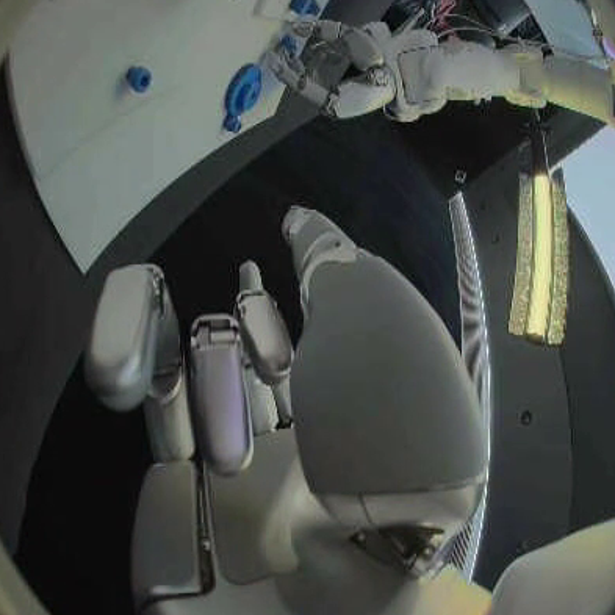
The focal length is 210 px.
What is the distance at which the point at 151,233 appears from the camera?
23.9cm

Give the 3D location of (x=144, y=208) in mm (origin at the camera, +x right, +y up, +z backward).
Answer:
(-194, 92, -195)

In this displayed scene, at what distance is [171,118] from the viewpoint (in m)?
0.15

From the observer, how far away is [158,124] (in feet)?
0.45

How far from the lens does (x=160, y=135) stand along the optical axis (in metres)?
0.15

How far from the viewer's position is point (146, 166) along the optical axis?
0.516 ft

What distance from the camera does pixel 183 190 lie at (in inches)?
10.15

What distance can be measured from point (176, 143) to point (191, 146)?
34 mm

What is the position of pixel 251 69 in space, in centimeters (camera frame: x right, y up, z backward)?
(-7.0, 23.1, -18.7)

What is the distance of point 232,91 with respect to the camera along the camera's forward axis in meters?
0.19

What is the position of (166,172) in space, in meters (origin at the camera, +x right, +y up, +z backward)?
(-0.167, 0.126, -0.197)

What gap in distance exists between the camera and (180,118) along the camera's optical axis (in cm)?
15.9

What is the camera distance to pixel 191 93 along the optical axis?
0.15 metres
